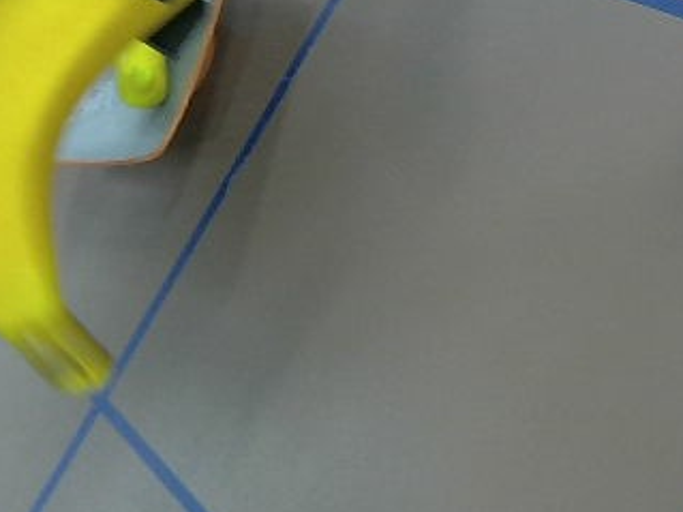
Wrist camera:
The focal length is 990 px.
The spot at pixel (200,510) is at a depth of 25 inches.
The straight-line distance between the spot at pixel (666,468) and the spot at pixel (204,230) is 15 inches.
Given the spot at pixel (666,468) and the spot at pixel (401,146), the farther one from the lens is the spot at pixel (401,146).
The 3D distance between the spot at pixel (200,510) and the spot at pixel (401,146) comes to 10 inches.
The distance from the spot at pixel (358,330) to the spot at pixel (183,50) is 10 inches.
